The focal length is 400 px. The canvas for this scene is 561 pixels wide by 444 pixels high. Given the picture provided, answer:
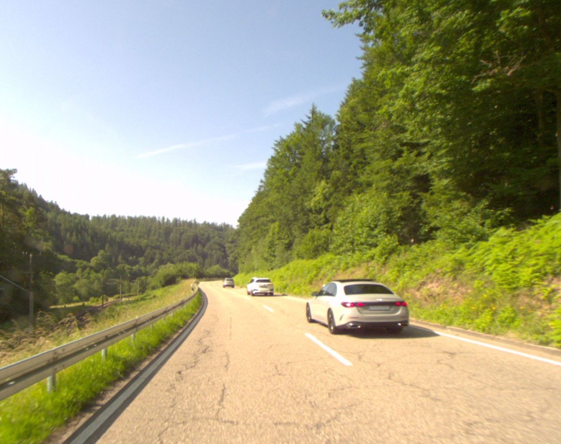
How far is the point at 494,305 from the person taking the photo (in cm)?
1122

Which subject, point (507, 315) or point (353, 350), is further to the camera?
point (507, 315)

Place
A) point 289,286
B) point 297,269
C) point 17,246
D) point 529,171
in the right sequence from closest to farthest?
point 529,171 < point 289,286 < point 297,269 < point 17,246

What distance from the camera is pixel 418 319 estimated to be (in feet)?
27.7

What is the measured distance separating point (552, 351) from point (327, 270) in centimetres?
2342

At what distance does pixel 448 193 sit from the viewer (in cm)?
2164

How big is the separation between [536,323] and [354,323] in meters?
3.90

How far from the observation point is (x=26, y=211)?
75.7m

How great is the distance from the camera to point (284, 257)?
57.7 m

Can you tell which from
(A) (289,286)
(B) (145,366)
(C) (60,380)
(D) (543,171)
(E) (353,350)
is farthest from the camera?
(A) (289,286)

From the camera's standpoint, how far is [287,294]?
1443 inches

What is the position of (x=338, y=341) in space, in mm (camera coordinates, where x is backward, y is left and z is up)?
(-10188, -1445, -3107)

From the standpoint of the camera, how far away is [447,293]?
1433 cm

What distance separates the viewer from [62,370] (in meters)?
4.66

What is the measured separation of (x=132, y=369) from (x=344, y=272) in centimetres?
2285

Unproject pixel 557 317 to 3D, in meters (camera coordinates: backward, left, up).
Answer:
(-8.65, -5.59, -2.01)

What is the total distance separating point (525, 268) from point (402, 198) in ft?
67.3

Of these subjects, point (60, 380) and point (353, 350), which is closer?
point (60, 380)

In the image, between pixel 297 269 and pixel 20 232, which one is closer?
pixel 297 269

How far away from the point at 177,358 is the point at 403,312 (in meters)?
4.88

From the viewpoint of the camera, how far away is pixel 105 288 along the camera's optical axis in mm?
73590

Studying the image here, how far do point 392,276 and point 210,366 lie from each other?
15305 mm

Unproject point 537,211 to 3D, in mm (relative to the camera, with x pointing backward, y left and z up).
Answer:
(-18397, -10649, 276)
